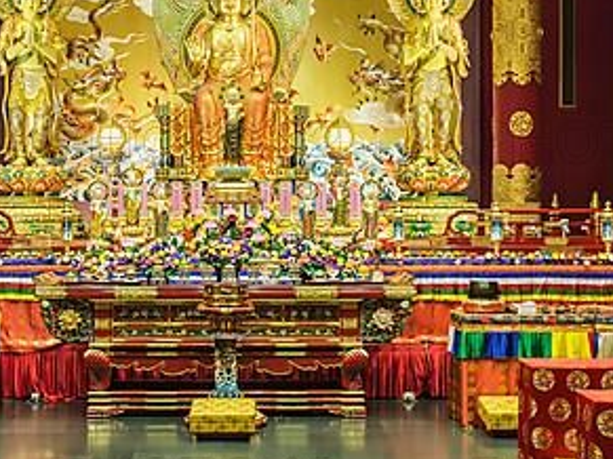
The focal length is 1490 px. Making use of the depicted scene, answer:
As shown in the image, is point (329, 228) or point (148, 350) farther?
point (329, 228)

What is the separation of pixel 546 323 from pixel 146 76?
269 inches

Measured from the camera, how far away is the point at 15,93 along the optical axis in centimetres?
1149

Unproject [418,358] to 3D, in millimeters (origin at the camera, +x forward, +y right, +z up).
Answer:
(8354, 624, -724)

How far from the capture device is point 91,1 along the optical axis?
13334 mm

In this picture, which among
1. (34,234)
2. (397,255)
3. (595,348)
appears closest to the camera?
(595,348)

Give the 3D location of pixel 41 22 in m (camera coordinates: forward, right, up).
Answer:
(11.45, -2.06, 1.61)

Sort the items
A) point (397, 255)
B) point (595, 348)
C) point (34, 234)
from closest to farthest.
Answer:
point (595, 348) → point (397, 255) → point (34, 234)

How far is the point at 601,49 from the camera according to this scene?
512 inches

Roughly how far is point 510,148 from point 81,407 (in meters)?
5.30

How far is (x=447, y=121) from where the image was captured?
37.9 ft

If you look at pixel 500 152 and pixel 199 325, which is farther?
pixel 500 152

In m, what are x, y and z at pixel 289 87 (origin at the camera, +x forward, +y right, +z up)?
(13.01, -0.15, 1.25)

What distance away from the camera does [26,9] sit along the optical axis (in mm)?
11464

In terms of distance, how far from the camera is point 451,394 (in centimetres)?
759

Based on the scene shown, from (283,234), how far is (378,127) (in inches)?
206

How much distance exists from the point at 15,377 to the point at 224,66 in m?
4.31

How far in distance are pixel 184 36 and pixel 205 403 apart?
637cm

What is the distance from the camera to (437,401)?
824cm

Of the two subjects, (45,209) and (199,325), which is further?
(45,209)

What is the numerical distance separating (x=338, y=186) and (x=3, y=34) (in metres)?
3.02

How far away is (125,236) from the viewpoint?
9259mm

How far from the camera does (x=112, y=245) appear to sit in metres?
8.49
